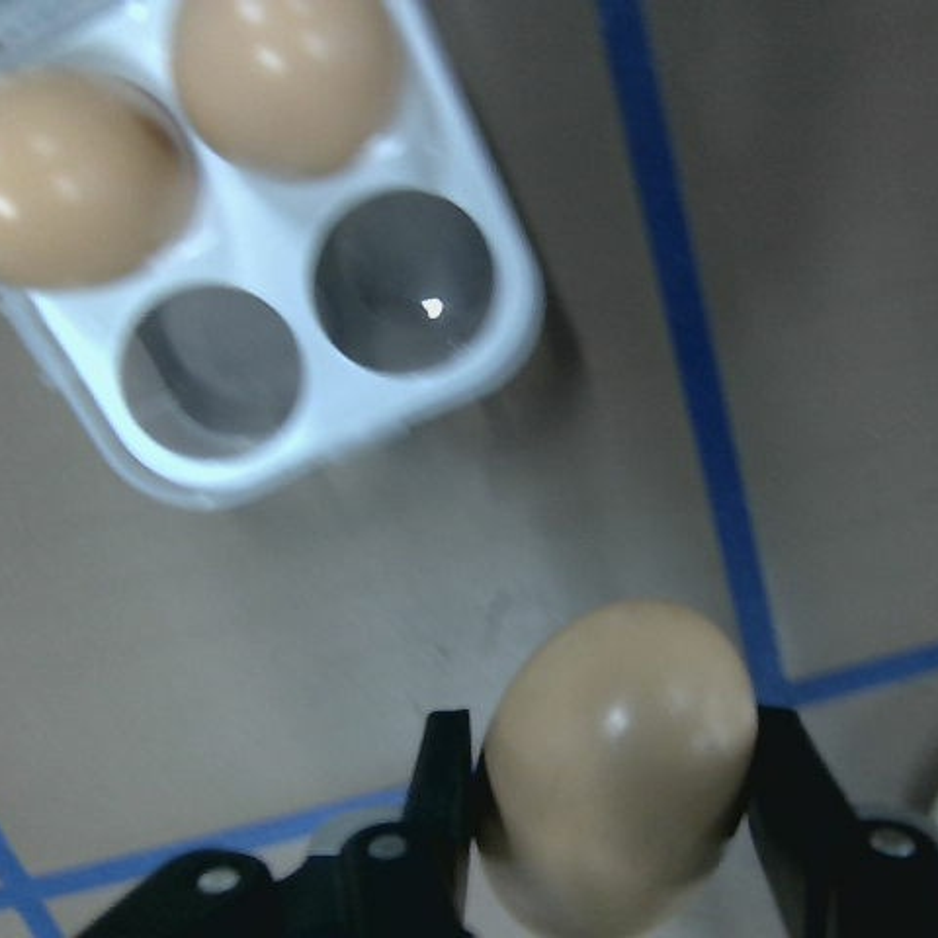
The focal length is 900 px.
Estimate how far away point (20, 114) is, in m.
0.155
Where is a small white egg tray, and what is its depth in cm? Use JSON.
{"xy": [256, 233], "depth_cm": 18.7}
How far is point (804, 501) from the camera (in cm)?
24.2
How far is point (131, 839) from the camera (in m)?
0.274
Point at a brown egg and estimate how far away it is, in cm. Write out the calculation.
Location: (618, 751)
Opposite edges: (484, 763), (746, 776)
Apparent size = sqrt((746 - 484)**2 + (776 - 763)**2) = 262 px
Actual size ~ 3.9 cm
Distance from the camera = focal length * actual size / apparent size = 900 * 3.9 / 262 = 13.4 cm
